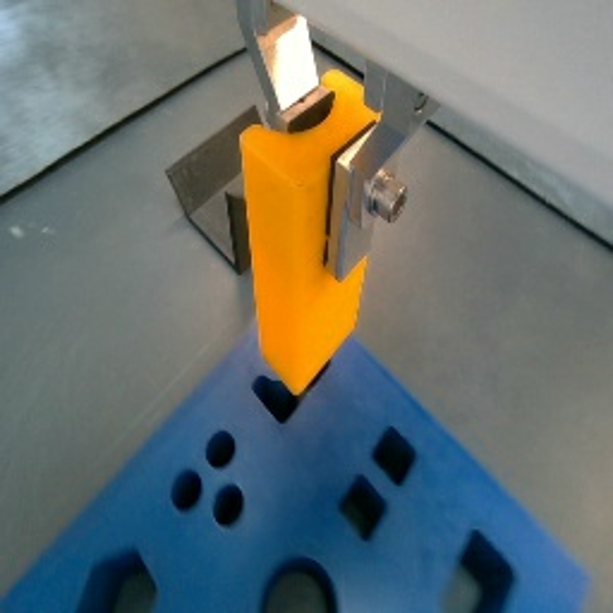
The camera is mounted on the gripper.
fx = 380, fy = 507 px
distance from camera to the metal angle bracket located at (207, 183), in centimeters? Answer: Estimated at 39.0 cm.
